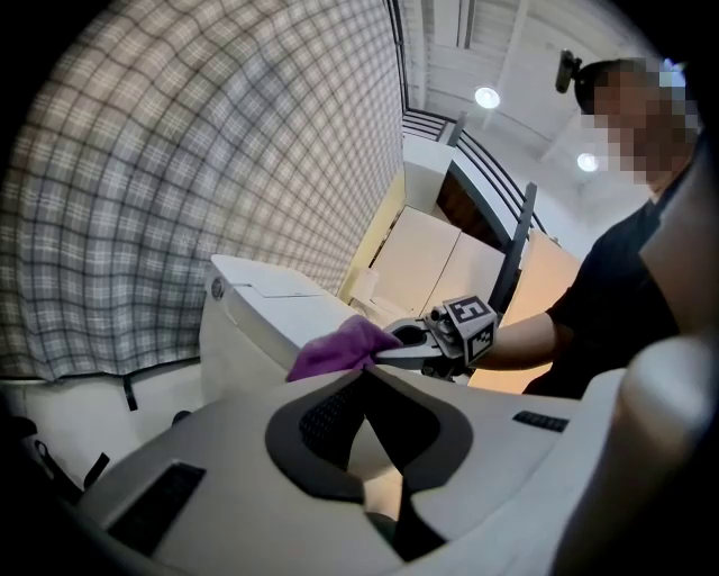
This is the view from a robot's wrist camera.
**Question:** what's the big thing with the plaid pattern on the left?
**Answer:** it's a large hanging sheet of checked fabric, like a curtain.

**Question:** Camera-to-spot at pixel (456, 155) range? Roughly is fine.
**Answer:** 2.3 metres

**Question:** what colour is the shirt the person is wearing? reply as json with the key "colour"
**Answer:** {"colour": "black"}

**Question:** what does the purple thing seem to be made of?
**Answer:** soft fabric

**Question:** How far off is the cloth located at (336, 348) from whoever took this picture? Roughly is fine.
**Answer:** 0.2 metres

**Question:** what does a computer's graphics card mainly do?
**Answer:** it renders the images and video that get shown on the screen.

**Question:** For this image, is the camera closer to the spot at pixel (412, 273) or not, when compared with the spot at pixel (307, 329)? (Y/N)
**Answer:** N

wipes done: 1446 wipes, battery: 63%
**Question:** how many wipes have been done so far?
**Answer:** 1446 wipes

**Question:** Please report the distance between the lens and the toilet located at (263, 309). Roughly is fine.
**Answer:** 0.3 metres

